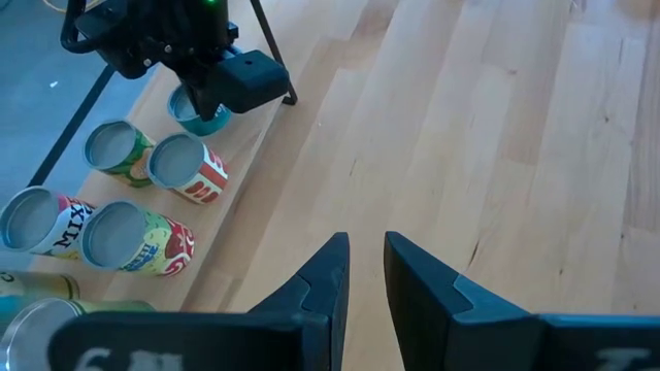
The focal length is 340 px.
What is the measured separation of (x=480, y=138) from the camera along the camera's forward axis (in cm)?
41.8

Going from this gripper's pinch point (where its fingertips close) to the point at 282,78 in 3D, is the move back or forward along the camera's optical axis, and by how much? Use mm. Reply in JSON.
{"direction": "forward", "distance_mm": 173}

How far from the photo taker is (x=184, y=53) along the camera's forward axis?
0.879 feet

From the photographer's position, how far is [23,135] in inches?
67.53

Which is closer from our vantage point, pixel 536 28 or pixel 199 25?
pixel 199 25

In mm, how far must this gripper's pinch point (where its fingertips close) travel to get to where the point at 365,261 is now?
285

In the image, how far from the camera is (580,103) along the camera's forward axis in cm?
41.5

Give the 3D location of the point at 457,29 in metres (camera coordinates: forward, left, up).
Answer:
(0.480, -0.180, 0.232)

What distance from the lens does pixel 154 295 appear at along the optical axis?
0.36 m

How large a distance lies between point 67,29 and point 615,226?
1.798 ft

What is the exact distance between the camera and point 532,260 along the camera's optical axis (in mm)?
361

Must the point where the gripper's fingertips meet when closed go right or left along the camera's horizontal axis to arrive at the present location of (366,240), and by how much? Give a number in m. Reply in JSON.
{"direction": "right", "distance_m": 0.030}

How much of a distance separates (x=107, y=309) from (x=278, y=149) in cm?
25.9

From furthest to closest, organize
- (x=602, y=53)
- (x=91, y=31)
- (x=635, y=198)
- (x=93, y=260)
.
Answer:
(x=602, y=53), (x=635, y=198), (x=93, y=260), (x=91, y=31)

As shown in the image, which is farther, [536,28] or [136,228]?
[536,28]

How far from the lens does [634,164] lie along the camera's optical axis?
0.38 m

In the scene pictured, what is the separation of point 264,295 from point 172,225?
0.13 metres

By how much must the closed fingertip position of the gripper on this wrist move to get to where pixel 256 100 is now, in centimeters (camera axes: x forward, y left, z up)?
(16.2, 7.2, 9.1)

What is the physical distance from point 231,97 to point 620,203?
1.390ft

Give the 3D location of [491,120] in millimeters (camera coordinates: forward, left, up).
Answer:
(424, -202, 88)

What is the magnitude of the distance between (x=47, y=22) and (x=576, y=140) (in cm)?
273.2

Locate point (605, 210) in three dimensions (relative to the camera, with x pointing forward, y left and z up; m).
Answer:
(0.368, -0.304, -0.024)

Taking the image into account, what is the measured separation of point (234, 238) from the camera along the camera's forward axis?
1.371 feet

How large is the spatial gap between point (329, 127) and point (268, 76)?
0.615ft

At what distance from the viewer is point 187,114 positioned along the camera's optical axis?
1.235ft

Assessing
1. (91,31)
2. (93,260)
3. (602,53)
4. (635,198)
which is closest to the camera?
(91,31)
